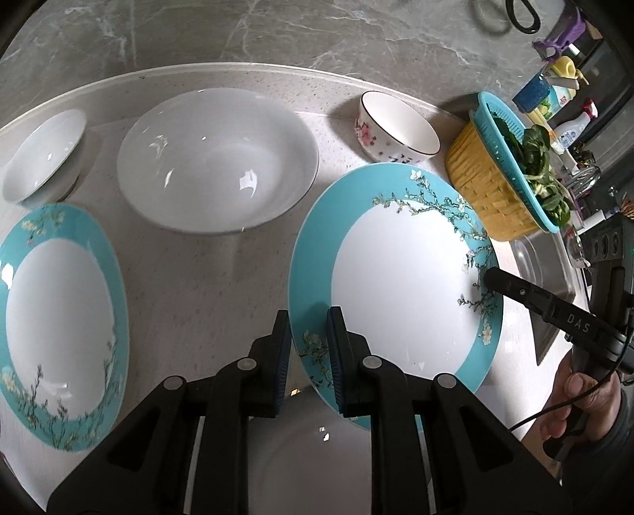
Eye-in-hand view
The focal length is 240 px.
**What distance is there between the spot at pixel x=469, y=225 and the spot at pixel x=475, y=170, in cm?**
The segment joining the spot at pixel x=469, y=225 and the spot at pixel x=475, y=170 has a length of 22.8 centimeters.

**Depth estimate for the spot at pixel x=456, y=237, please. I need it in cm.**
The spot at pixel x=456, y=237 lies at roughly 18.6 centimeters from the camera.

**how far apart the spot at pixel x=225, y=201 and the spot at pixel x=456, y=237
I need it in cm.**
In the real scene, the spot at pixel x=225, y=201 and the spot at pixel x=456, y=237 are separated by 19.7 centimeters, point to point.

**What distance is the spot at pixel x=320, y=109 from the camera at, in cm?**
By my estimate, the spot at pixel x=320, y=109 is 32.8 centimeters from the camera.

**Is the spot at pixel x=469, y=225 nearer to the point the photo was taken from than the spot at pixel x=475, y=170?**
Yes.

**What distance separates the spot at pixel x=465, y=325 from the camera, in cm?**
The image puts the spot at pixel x=465, y=325 at a depth of 16.1 centimeters.

